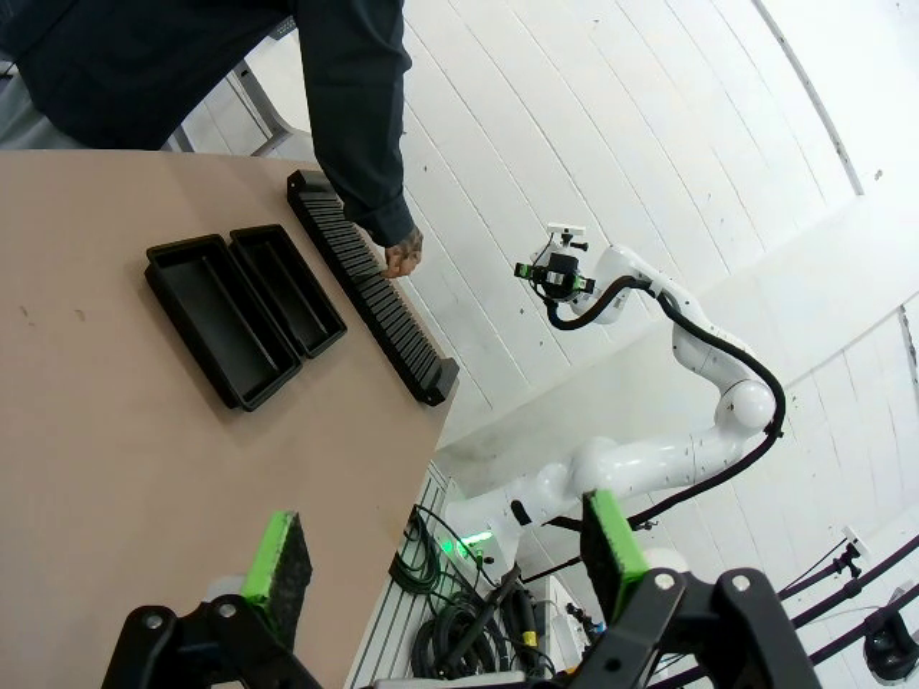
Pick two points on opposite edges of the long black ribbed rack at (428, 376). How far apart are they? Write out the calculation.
Physical size: about 47.2 cm
Opposite edges: (291, 176), (447, 397)
Apparent size = sqrt((447 - 291)^2 + (397 - 176)^2) = 271 px
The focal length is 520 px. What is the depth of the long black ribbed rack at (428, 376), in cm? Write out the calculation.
Depth = focal length * physical size / apparent size = 520 * 47.2 / 271 = 90.6 cm
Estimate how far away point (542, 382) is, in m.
2.07
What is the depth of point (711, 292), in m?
1.82
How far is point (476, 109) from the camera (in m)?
1.86
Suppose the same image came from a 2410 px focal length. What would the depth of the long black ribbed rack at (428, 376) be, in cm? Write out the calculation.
Depth = focal length * physical size / apparent size = 2410 * 47.2 / 271 = 419.7 cm
